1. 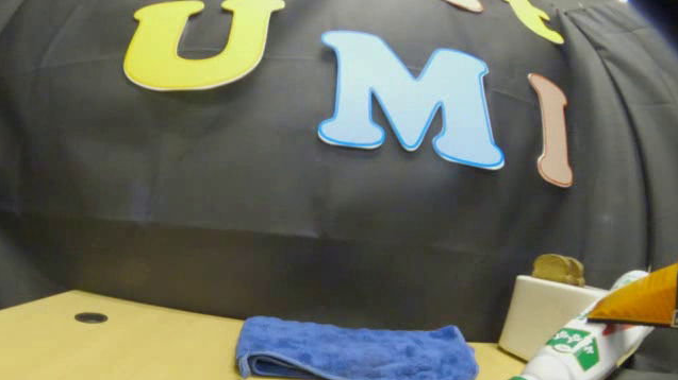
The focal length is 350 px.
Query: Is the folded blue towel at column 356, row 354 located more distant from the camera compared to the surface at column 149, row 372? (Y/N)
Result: Y
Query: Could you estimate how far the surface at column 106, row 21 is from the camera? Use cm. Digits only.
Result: 60.2
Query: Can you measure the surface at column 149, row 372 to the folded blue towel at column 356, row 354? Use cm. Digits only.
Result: 26.9
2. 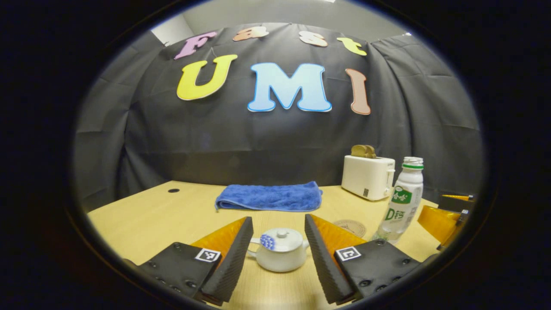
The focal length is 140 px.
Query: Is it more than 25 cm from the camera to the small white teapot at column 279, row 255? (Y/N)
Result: N
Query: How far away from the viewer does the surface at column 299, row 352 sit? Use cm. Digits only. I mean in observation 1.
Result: 38.2
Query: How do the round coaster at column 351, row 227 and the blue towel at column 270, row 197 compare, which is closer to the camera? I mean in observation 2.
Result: round coaster
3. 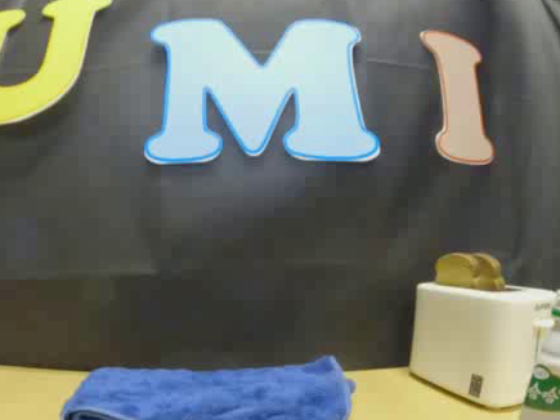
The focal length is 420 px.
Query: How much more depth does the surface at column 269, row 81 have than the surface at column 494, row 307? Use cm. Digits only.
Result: 24.8
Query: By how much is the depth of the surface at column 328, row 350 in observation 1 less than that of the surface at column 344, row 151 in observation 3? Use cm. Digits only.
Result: 26.8
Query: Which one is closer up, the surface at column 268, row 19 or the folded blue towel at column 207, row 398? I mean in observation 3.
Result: folded blue towel at column 207, row 398
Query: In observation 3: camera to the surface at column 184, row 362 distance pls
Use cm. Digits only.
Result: 61.0
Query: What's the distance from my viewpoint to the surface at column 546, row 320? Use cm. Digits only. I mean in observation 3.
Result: 43.9
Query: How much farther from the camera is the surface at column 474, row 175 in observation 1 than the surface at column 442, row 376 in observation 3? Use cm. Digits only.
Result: 14.9
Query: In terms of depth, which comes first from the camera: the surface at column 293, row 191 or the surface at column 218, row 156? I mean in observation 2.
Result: surface at column 293, row 191
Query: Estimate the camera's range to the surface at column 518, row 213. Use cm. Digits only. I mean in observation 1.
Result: 68.1
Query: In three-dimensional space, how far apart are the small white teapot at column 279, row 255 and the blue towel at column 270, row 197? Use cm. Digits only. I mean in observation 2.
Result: 29.4
